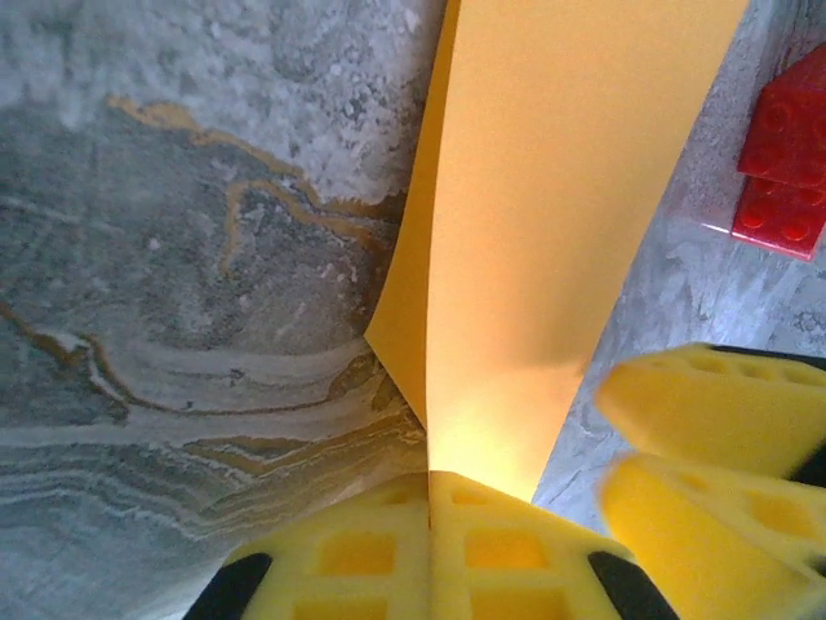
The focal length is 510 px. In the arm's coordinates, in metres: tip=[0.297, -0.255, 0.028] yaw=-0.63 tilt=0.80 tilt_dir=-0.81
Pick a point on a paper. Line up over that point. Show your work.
Paper: pixel (569, 102)
Where the gripper would land: (375, 458)
Offset right in the image ≈ 0.049 m
Offset up in the image ≈ 0.060 m
Image right, in the arm's axes = (cos(yaw), sin(yaw)) = (cos(-0.63), sin(-0.63)) = (0.808, -0.589)
Image up, in the arm's axes = (-sin(yaw), cos(yaw)) = (0.589, 0.808)
Move = offset right · image right + offset up · image up = 0.049 · (0.808, -0.589) + 0.060 · (0.589, 0.808) = (0.075, 0.020) m
New position = tip + move = (0.297, -0.255) + (0.075, 0.020) = (0.372, -0.235) m
Distance to move = √(0.075² + 0.020²) = 0.078 m
Already lined up (within 0.02 m)? 0.078 ≥ 0.02, so no
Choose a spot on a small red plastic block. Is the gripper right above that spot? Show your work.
Small red plastic block: pixel (781, 218)
Where the gripper would land: (375, 458)
Offset right in the image ≈ 0.202 m
Offset up in the image ≈ -0.004 m
Image right, in the arm's axes = (cos(yaw), sin(yaw)) = (cos(-0.63), sin(-0.63)) = (0.808, -0.589)
Image up, in the arm's axes = (-sin(yaw), cos(yaw)) = (0.589, 0.808)
Move = offset right · image right + offset up · image up = 0.202 · (0.808, -0.589) + (-0.004) · (0.589, 0.808) = (0.161, -0.122) m
New position = tip + move = (0.297, -0.255) + (0.161, -0.122) = (0.458, -0.377) m
Distance to move = √(0.161² + (-0.122)²) = 0.202 m
Lined up (within 0.02 m)? 0.202 ≥ 0.02, so no
